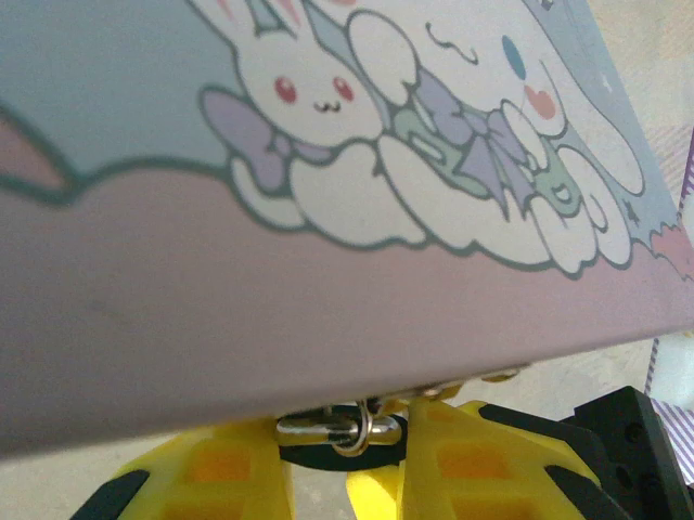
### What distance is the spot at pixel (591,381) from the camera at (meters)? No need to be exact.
Around 0.38 m.

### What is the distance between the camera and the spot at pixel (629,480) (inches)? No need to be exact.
Around 5 in.

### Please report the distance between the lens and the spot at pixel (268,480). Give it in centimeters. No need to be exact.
Around 6 cm.

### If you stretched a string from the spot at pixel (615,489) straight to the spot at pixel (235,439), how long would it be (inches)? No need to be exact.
Around 5 in.

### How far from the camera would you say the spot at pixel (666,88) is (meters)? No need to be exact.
Around 0.40 m.

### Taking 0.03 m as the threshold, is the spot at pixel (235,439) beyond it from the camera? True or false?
True.

